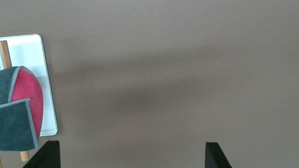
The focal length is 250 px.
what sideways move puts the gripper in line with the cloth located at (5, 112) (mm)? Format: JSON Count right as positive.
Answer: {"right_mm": -250}
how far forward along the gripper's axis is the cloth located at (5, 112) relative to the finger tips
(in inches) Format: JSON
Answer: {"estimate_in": 11}
